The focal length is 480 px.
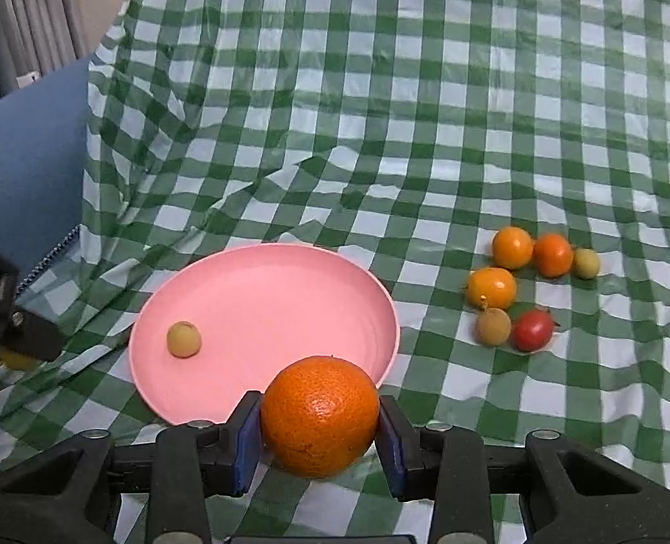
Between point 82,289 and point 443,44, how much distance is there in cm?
50.1

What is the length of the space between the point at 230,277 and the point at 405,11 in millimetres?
415

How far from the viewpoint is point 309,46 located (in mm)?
584

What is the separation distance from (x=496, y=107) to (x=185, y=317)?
437 mm

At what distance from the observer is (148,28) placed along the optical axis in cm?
55.2

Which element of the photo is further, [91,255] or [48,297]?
[91,255]

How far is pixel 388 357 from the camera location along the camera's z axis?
1.043 ft

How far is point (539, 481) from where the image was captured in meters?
0.07

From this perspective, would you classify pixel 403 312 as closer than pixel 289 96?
Yes

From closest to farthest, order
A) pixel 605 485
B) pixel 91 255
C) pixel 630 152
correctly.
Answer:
pixel 605 485 → pixel 91 255 → pixel 630 152

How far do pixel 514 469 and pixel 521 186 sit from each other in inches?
18.21

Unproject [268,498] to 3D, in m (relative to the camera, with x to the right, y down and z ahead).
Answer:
(-0.039, 0.135, 0.264)

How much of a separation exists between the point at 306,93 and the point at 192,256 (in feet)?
0.90

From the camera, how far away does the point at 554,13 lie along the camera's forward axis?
0.52 meters

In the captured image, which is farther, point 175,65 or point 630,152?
point 175,65

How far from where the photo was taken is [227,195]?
0.52 meters

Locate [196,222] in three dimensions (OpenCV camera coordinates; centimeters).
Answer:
(-14.4, -5.3, 49.0)

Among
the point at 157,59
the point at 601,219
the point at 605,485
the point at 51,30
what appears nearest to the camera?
the point at 605,485

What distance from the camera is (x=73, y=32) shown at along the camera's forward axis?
891 millimetres

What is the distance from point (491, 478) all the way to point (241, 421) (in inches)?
2.41

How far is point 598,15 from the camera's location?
0.50 metres

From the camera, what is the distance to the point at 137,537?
0.24m

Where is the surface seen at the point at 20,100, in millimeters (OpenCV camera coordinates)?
(-345, -195, 428)
